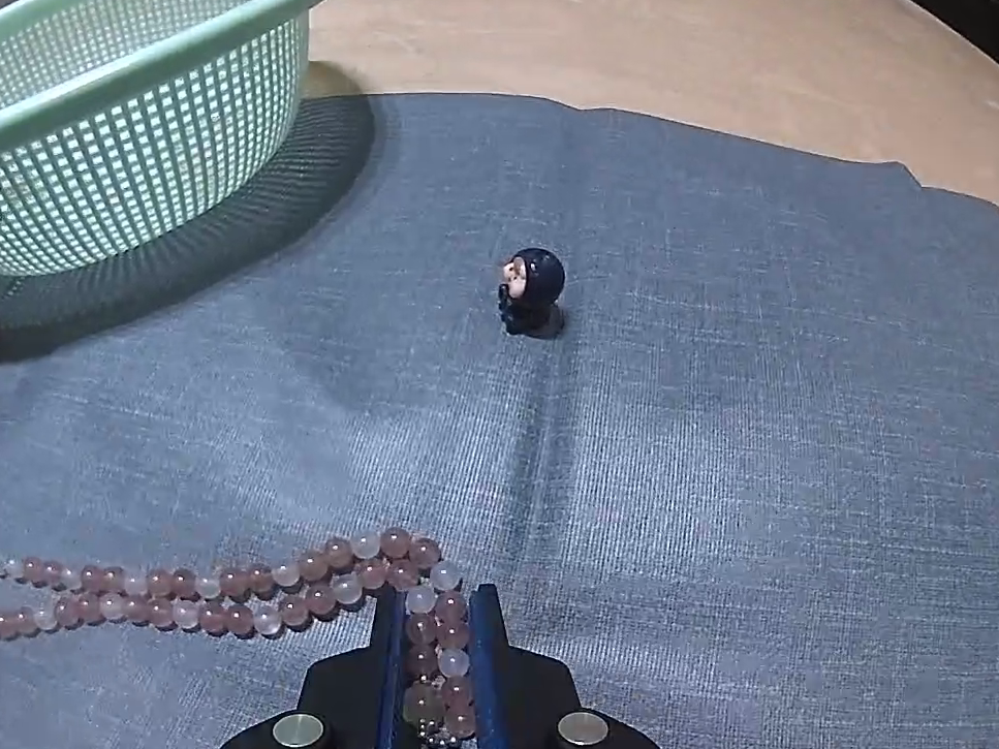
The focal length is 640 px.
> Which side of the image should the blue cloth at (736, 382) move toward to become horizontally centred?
Left.
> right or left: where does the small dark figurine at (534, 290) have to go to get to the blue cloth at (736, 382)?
Right.
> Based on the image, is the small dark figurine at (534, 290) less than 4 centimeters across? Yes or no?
Yes.
